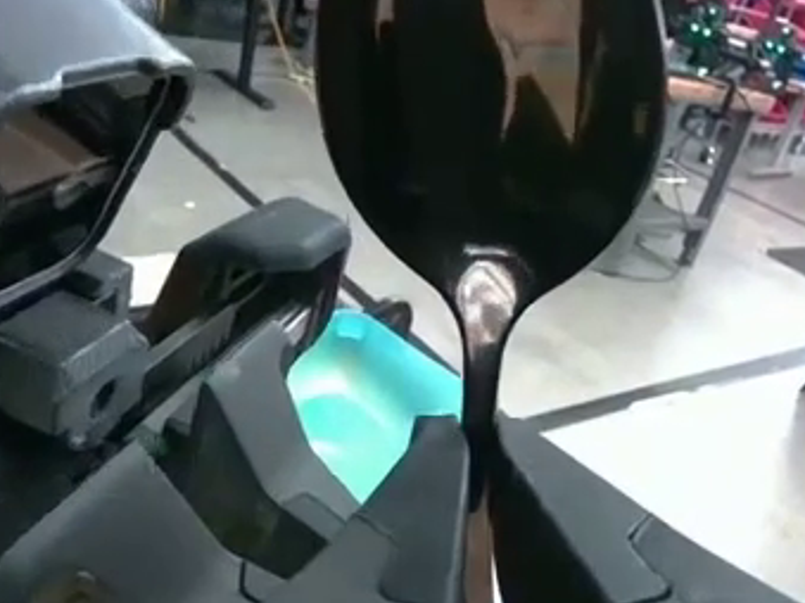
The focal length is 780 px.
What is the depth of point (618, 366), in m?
2.571
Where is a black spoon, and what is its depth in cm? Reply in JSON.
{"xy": [480, 70], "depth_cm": 9.6}
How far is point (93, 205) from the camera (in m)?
0.128
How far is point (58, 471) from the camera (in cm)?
11.5
